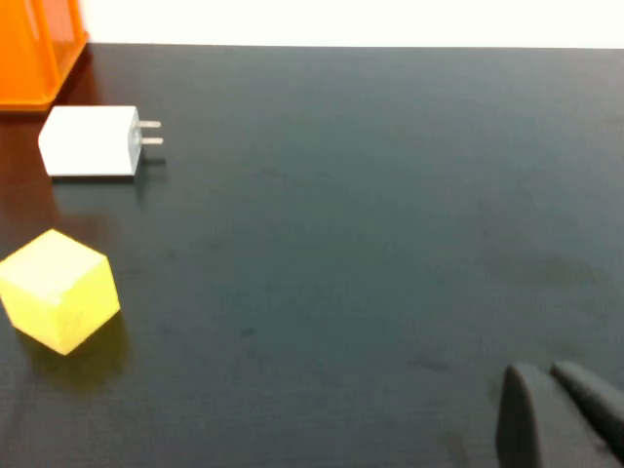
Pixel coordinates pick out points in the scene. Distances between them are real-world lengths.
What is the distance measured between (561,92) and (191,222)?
1.084ft

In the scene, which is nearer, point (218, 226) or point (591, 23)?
point (218, 226)

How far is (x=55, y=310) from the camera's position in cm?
25.4

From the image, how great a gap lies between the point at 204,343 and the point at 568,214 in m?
0.23

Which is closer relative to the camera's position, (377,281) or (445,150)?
(377,281)

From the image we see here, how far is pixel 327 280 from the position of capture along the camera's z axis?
0.31m

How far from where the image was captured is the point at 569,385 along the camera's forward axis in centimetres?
10.3

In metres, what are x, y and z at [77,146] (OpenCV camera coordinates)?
(-0.140, -0.060, 0.359)

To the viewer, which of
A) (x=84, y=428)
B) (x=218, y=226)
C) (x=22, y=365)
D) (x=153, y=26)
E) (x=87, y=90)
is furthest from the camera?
(x=153, y=26)

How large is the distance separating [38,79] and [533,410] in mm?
420

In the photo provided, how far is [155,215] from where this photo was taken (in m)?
0.35

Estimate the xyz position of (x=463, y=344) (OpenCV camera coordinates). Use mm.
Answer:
(73, 47, 282)

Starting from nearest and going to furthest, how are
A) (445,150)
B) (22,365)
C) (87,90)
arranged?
(22,365), (445,150), (87,90)

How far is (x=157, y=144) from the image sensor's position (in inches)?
15.99

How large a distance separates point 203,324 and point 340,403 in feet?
0.26

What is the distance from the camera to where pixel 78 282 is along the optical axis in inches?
10.21

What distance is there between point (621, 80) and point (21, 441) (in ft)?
1.70

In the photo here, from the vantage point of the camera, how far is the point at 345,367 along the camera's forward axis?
270mm

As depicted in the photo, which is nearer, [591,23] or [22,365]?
[22,365]

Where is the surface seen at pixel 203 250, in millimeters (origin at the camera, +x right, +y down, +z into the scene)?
(-59, 2, 328)

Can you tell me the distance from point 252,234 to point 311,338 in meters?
0.08

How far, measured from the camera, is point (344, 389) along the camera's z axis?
261 mm

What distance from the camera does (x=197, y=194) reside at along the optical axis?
36.7 centimetres
